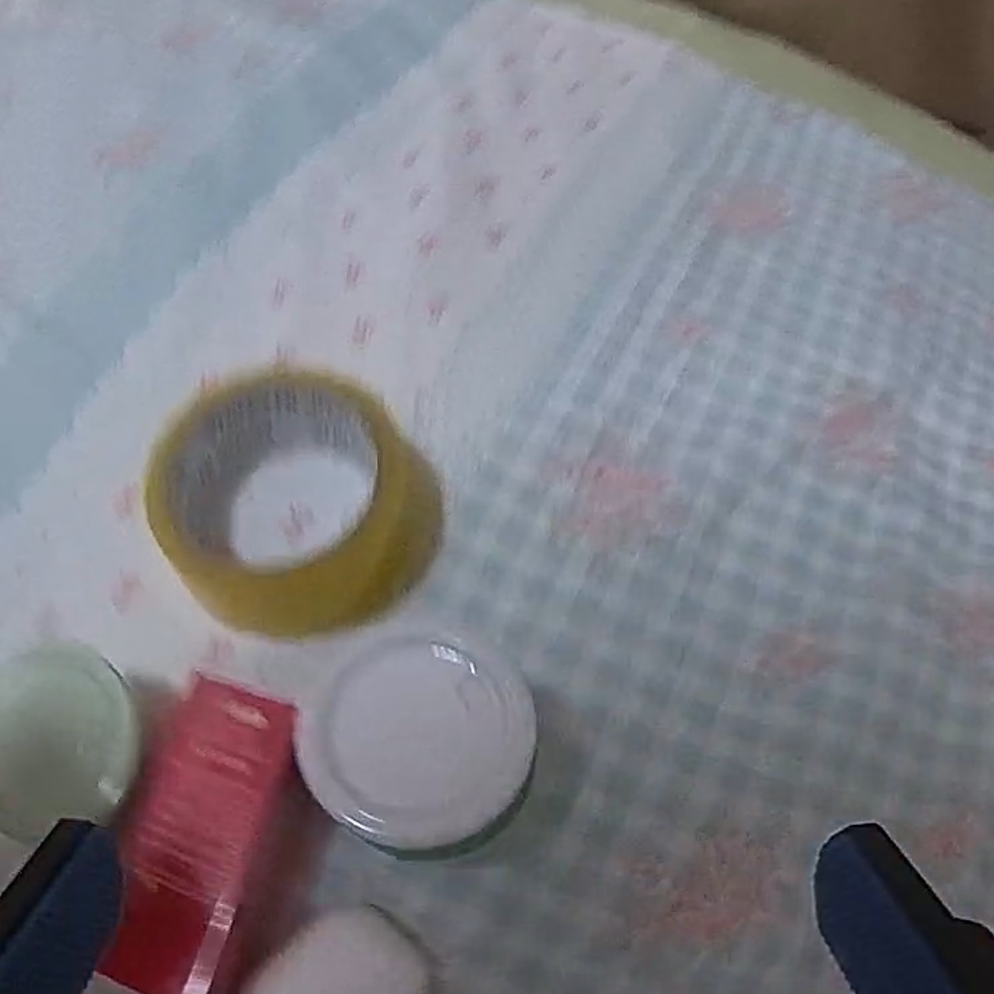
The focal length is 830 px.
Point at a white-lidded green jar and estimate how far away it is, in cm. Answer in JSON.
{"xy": [422, 742], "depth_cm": 23.1}
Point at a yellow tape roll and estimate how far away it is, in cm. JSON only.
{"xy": [294, 500], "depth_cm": 31.3}
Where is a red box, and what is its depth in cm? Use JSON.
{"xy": [207, 842], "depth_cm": 22.6}
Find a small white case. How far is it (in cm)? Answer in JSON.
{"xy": [344, 990], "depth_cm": 22.7}
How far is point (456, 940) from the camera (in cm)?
24.6
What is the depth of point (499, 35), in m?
0.455
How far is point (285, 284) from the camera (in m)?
0.362
